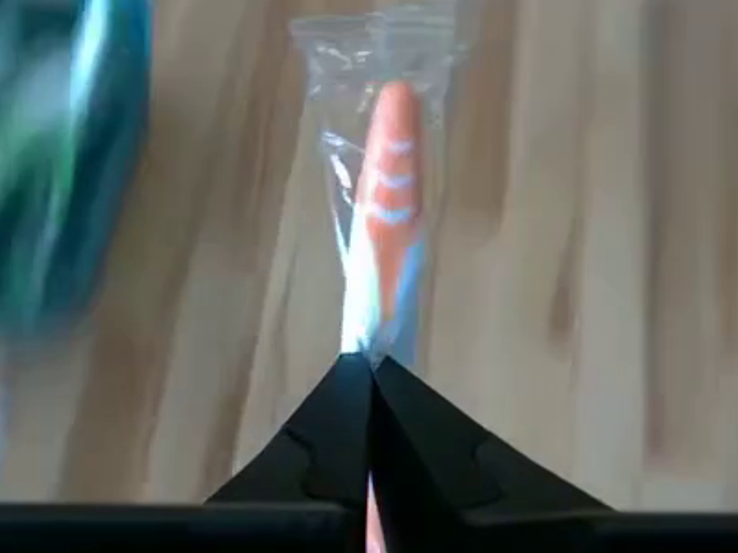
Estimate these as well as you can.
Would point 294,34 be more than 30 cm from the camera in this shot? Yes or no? Yes
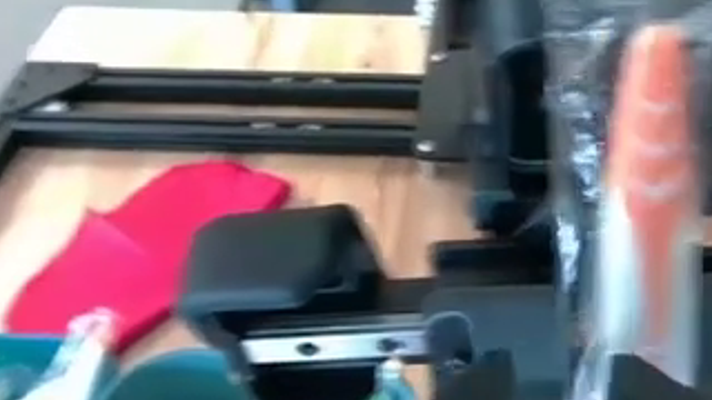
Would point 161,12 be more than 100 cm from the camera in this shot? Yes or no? No
